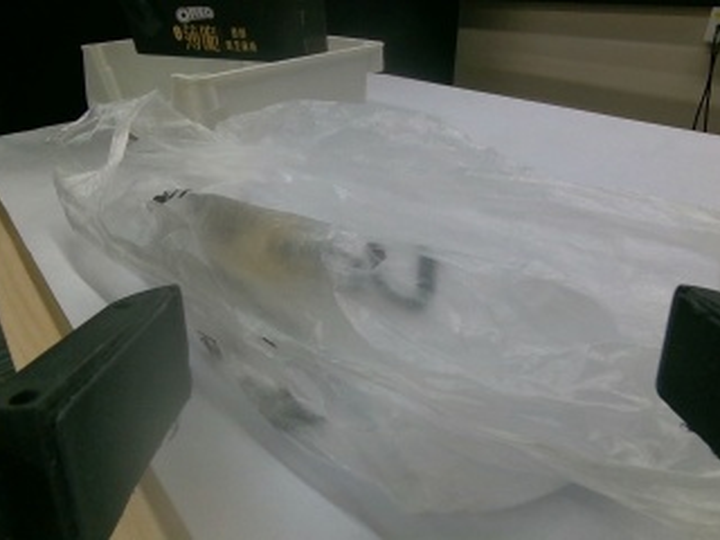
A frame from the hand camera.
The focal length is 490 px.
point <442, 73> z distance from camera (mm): 1485
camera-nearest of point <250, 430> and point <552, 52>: point <250, 430>
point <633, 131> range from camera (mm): 440
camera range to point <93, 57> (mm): 570
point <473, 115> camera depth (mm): 513
